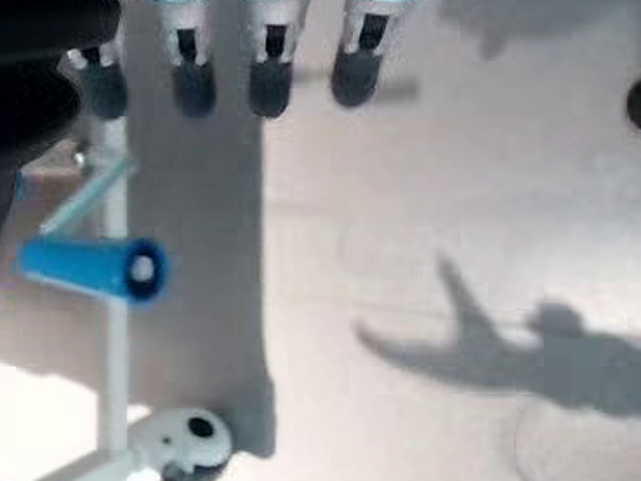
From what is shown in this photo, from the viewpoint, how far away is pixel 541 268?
63.9 cm

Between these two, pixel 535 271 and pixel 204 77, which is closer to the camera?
pixel 204 77

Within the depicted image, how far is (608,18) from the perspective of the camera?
603 mm

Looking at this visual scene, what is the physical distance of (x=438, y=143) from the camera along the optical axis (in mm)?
661

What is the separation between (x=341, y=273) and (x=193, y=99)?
0.523 metres

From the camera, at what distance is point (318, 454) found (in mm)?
743

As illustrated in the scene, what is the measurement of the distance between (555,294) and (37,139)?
643 mm

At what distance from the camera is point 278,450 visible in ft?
2.510

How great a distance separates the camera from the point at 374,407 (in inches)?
27.95

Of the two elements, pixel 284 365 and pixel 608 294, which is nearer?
pixel 608 294

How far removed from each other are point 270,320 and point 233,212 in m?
0.157

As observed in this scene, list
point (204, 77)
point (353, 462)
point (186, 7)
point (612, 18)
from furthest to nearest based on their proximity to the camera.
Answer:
point (353, 462) > point (612, 18) > point (204, 77) > point (186, 7)

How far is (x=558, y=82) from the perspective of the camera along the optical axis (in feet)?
2.036

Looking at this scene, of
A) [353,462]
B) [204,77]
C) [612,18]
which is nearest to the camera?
[204,77]

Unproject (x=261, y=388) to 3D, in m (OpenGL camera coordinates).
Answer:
(-0.083, -0.206, -0.766)

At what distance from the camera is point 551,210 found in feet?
2.072

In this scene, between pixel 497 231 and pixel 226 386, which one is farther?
pixel 226 386

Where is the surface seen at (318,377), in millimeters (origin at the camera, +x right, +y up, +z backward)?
(-4, -179, -734)

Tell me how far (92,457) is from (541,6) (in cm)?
72.2

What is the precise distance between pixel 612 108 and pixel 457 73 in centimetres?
15.0

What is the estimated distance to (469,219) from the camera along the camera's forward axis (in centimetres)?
65.8

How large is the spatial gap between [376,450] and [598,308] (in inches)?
11.76

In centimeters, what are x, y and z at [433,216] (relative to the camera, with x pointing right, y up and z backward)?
(12.6, 2.9, -67.0)
